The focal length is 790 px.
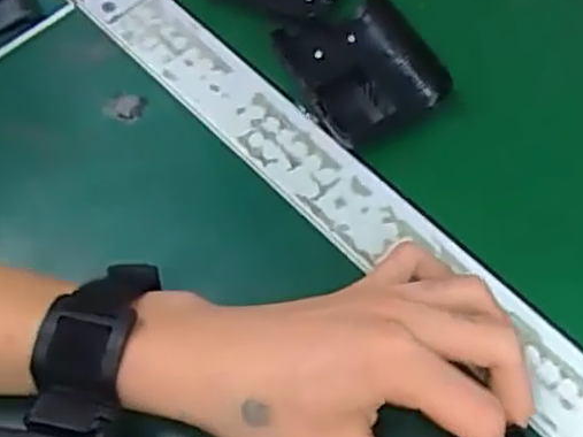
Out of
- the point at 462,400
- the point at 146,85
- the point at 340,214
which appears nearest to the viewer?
the point at 462,400

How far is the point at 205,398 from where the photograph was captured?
1.009 feet

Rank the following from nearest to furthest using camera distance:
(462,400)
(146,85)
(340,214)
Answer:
(462,400) → (340,214) → (146,85)

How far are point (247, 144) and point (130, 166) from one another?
0.062m

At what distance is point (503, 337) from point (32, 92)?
285mm

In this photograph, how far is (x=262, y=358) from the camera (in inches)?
11.95

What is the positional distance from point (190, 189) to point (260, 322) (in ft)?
0.378

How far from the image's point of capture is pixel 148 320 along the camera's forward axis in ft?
1.053

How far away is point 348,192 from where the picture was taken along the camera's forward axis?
39.7cm

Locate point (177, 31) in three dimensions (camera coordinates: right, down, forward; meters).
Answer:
(-0.064, -0.105, 0.447)

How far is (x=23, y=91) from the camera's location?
1.445ft

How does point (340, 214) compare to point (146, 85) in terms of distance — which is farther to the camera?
point (146, 85)

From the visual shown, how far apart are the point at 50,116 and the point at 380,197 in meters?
0.184

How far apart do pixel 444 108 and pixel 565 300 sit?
6.41 inches

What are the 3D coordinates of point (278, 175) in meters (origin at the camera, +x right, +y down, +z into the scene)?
(-0.006, -0.022, 0.405)

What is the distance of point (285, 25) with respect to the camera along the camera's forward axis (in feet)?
1.408

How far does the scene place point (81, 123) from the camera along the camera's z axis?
1.407ft

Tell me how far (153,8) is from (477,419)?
11.77 inches

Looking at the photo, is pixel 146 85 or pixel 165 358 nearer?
pixel 165 358

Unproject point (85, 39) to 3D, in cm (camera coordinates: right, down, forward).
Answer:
(-11.5, -10.1, 45.0)

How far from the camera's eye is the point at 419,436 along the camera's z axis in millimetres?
301

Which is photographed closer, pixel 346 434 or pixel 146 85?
pixel 346 434

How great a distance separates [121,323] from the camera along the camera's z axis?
12.51 inches
